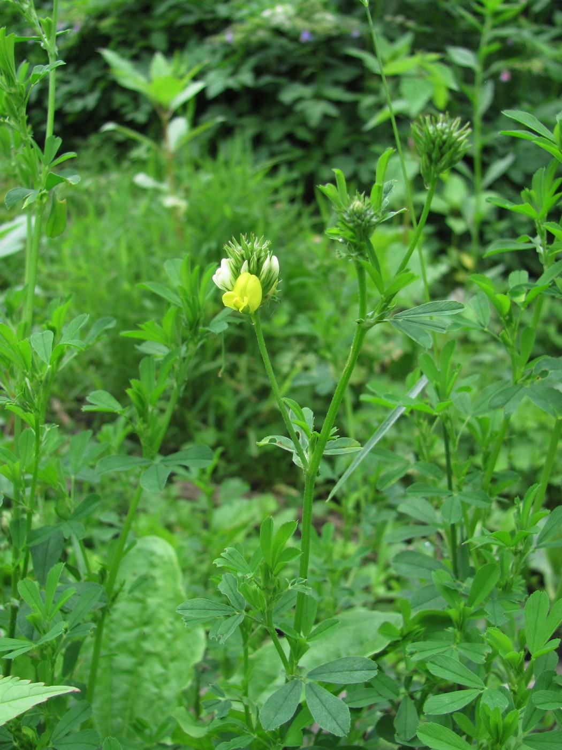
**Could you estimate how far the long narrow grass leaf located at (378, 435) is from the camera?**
32.3 cm

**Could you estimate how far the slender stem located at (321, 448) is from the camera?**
29.3 cm

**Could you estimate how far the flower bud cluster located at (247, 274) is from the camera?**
29.1 cm

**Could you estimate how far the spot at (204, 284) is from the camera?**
34.6 cm

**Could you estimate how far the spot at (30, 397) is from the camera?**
31.7 cm

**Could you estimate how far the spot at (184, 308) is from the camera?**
33.7 cm

